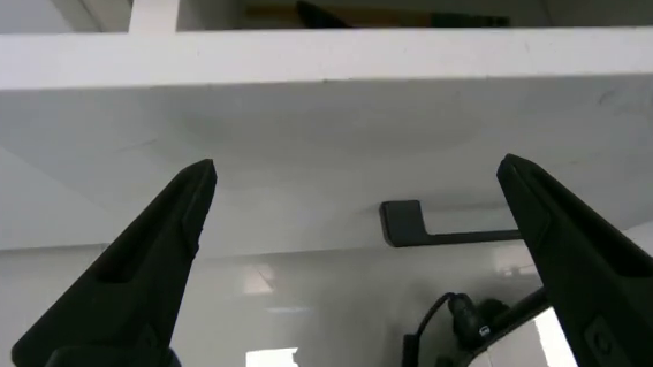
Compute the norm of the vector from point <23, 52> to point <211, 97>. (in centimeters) Straight line: 5.5 centimeters.
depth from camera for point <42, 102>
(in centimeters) Approximately 11.6 centimeters.
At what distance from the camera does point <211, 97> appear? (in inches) Approximately 4.6 inches.
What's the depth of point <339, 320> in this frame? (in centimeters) Approximately 25.0 centimeters.
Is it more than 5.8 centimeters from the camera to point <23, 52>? yes
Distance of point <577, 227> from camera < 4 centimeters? no
